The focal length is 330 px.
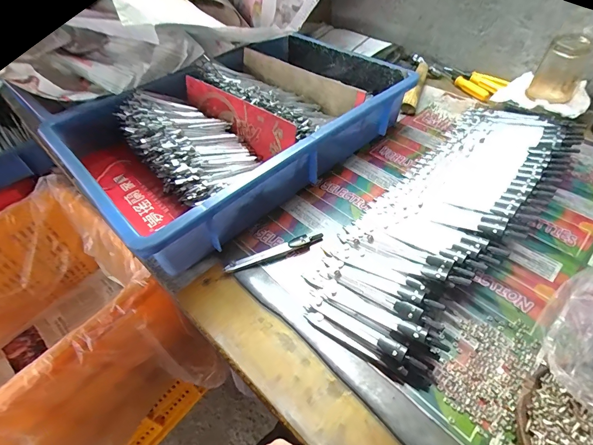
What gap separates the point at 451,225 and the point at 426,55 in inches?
17.40

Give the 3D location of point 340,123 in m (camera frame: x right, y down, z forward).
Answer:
(0.051, -0.117, 0.386)

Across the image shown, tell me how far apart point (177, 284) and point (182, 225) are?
0.302 feet

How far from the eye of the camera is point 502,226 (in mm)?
316

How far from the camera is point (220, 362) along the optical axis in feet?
1.948

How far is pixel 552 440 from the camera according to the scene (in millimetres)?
222

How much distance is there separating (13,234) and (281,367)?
63.2 centimetres

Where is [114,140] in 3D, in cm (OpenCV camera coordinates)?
(-25.9, -11.6, 46.9)

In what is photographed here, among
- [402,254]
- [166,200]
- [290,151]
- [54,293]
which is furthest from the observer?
[54,293]

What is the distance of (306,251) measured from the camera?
367mm

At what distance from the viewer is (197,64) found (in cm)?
49.6

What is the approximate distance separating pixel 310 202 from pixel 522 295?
9.56 inches

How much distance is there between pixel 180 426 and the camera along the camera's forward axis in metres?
0.810

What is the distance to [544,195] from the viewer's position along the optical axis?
1.117 feet

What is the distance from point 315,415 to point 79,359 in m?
0.354

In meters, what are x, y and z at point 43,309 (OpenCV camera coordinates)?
(-0.545, 0.187, 0.710)

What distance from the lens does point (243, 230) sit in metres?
0.384

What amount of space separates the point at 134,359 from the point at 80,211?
0.294 meters

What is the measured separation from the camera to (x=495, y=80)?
0.558 m

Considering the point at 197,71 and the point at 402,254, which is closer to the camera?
the point at 402,254

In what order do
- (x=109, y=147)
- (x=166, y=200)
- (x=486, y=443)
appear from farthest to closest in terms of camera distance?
(x=109, y=147) → (x=166, y=200) → (x=486, y=443)

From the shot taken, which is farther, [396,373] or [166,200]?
[166,200]

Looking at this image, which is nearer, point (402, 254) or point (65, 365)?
point (402, 254)
